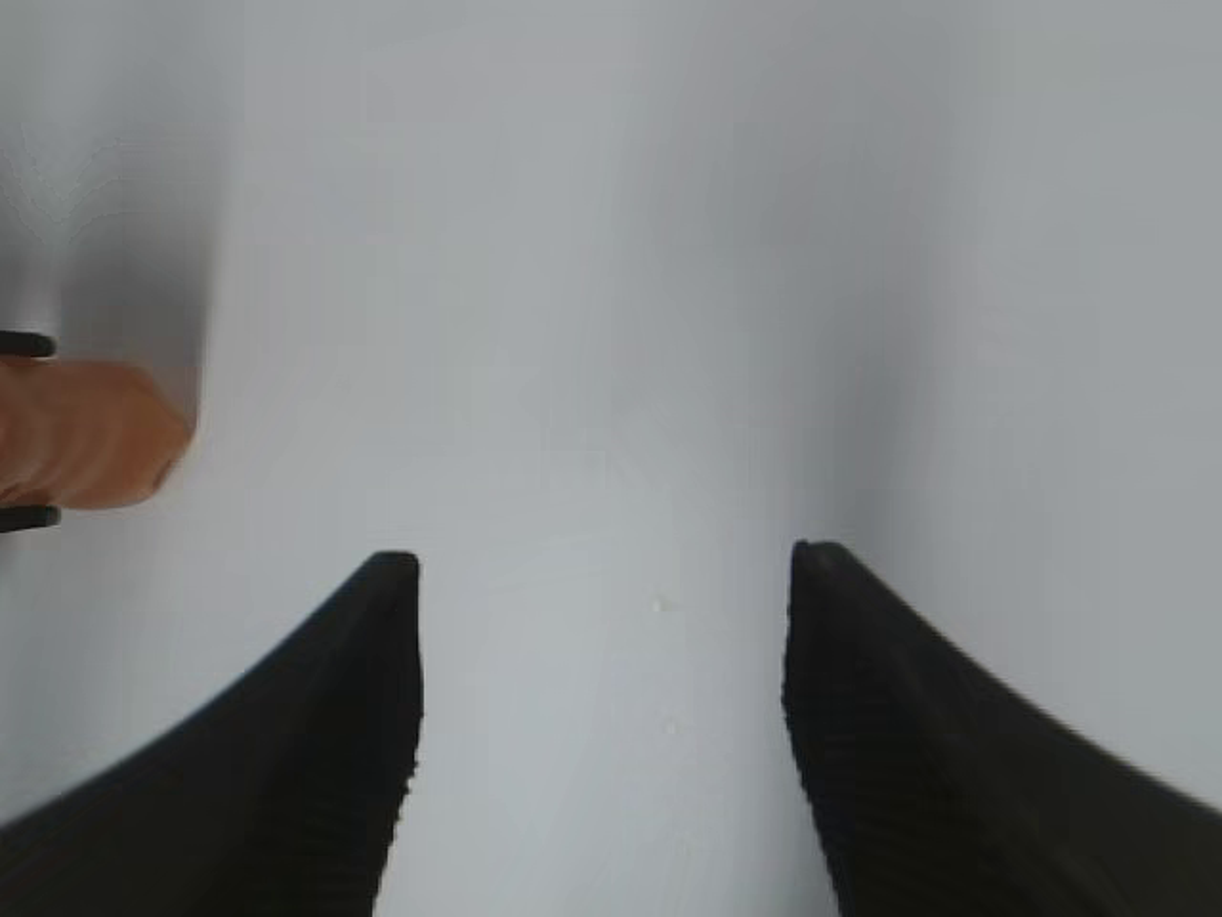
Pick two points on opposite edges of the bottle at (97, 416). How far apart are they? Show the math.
Real span ≈ 5.9 cm
Edge pixels: (97, 362), (97, 509)
Span in pixels = 509 - 362 = 147 px
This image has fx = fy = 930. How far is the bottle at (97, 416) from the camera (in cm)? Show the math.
Depth = focal length × real span / span in pixels = 930 × 5.9 / 147 = 37.3 cm
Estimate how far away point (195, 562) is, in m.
0.400
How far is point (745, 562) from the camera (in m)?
0.389
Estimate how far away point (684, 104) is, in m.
0.390
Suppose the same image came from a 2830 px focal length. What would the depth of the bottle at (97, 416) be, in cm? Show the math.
Depth = focal length × real span / span in pixels = 2830 × 5.9 / 147 = 113.6 cm
